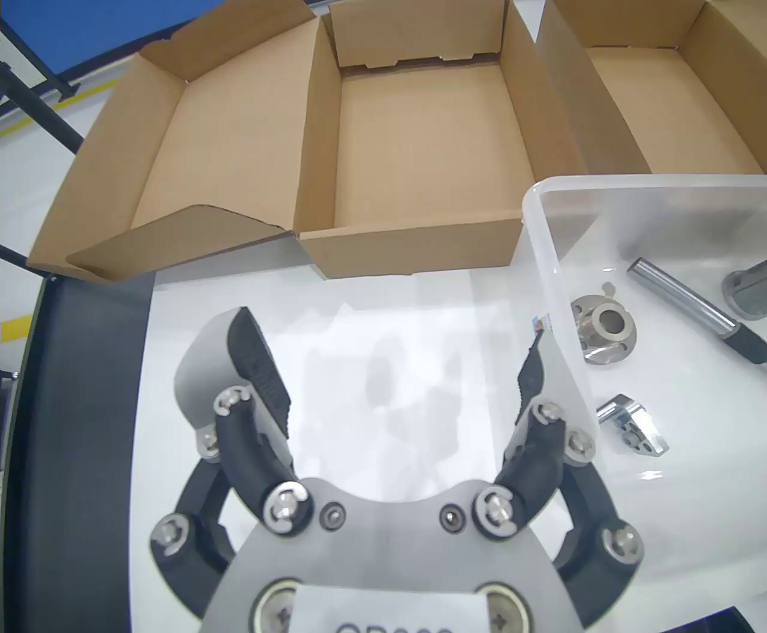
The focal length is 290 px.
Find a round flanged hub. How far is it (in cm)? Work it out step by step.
Position in the image: (603, 327)
Endpoints: (597, 295), (615, 363)
Size in pixels = √((615 − 597)² + (363 − 295)²) = 70 px
True size ≈ 5.3 cm
Distance from the camera = focal length × true size / size in pixels = 290 × 5.3 / 70 = 22.0 cm
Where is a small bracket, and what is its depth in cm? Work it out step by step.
Position in the image: (635, 425)
Endpoints: (606, 402), (666, 451)
Size in pixels = √((666 − 606)² + (451 − 402)²) = 77 px
True size ≈ 4.8 cm
Distance from the camera = focal length × true size / size in pixels = 290 × 4.8 / 77 = 18.1 cm
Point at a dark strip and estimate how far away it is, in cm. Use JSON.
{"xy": [77, 431], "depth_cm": 25.1}
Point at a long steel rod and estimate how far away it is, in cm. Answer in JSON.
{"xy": [689, 305], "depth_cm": 20.9}
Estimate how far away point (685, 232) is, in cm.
21.1
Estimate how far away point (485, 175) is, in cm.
27.4
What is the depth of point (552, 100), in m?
0.23
